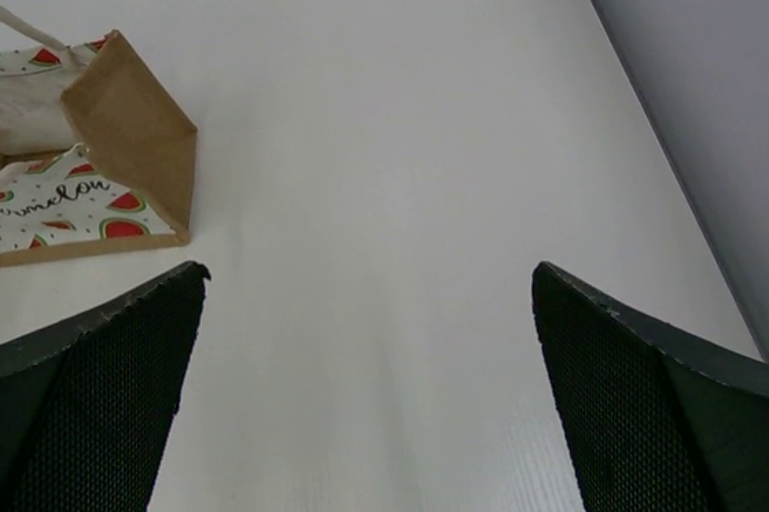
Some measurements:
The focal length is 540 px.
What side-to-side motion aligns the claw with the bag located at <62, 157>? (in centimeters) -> About 21.5 centimeters to the left.
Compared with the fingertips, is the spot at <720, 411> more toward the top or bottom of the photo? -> The spot at <720, 411> is closer to the bottom edge than the fingertips.
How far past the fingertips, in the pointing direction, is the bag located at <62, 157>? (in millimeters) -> About 179 millimeters.
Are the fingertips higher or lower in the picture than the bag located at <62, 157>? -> In the picture, the fingertips appear lower than the bag located at <62, 157>.
